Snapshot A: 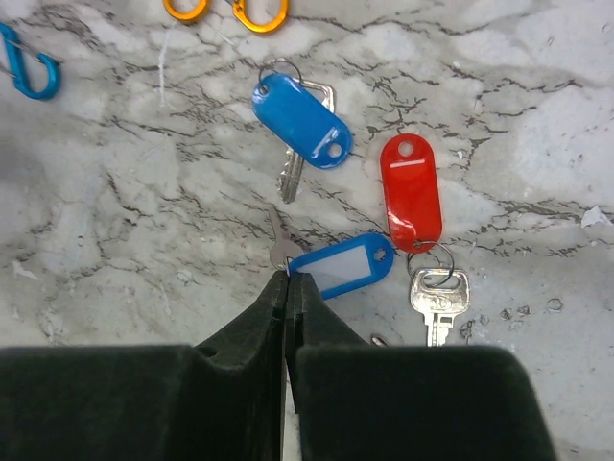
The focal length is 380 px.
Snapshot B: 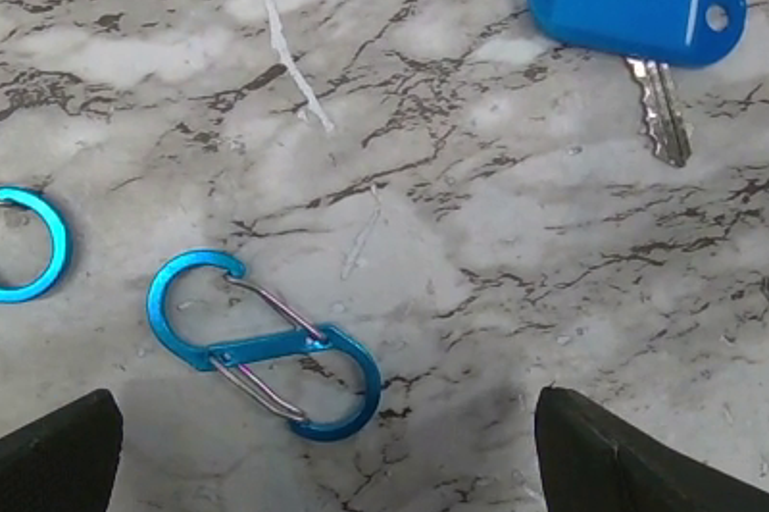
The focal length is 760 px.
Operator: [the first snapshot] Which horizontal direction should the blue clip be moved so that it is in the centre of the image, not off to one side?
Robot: right
